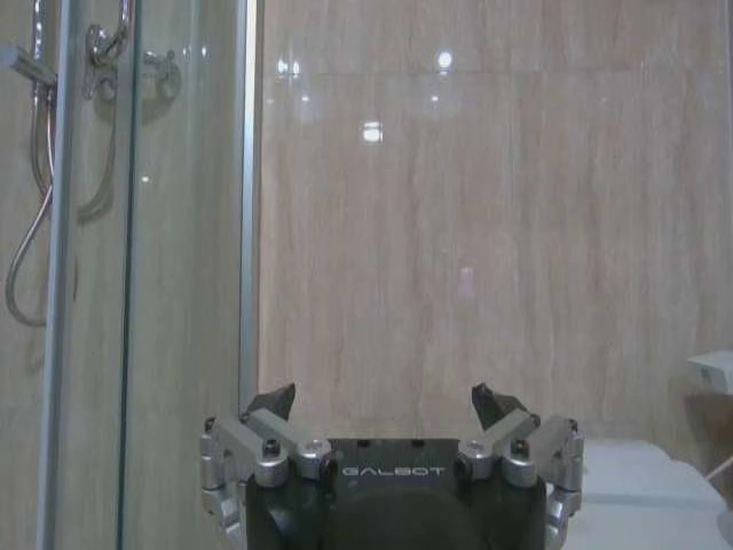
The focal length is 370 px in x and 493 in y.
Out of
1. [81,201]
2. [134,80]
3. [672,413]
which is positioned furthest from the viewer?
[672,413]

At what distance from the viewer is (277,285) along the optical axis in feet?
2.868

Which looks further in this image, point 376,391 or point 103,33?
point 376,391

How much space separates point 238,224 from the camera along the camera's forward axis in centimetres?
86.3

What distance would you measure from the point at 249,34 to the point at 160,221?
19.56 inches

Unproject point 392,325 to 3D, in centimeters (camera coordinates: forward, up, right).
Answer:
(85.4, -7.4, 5.4)

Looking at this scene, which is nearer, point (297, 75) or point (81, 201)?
point (81, 201)

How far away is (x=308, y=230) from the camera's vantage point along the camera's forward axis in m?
0.877

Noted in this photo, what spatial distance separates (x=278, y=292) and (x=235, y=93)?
1.157 ft

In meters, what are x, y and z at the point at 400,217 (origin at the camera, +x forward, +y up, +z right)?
(0.867, 0.114, 0.074)

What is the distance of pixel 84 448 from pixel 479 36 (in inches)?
37.14

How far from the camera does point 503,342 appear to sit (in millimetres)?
844

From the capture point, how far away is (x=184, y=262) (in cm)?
61.4

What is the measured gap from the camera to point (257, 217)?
89.2 cm

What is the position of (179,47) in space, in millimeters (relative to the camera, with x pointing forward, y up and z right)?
(594, 282, -302)

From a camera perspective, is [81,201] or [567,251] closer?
[81,201]

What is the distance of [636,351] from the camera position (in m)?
0.836

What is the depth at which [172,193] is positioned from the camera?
568 mm

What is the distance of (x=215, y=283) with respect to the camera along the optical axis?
2.401ft

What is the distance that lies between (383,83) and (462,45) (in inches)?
7.86

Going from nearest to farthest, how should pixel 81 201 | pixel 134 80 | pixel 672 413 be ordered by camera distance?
pixel 81 201, pixel 134 80, pixel 672 413

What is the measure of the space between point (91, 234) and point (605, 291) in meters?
0.951

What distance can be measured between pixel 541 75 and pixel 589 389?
553 mm
